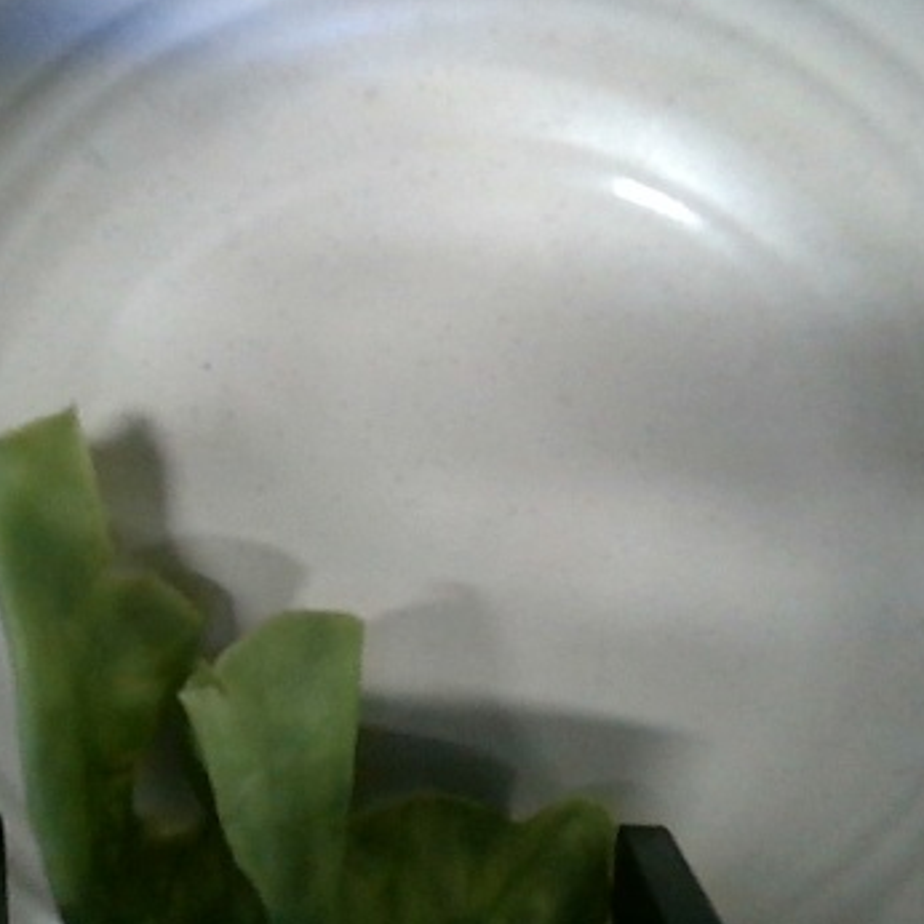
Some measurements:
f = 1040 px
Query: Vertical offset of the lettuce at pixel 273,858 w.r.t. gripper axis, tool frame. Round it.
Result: up 2 cm
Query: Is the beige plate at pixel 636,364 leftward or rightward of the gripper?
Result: right
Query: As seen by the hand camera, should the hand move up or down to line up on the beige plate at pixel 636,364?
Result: up
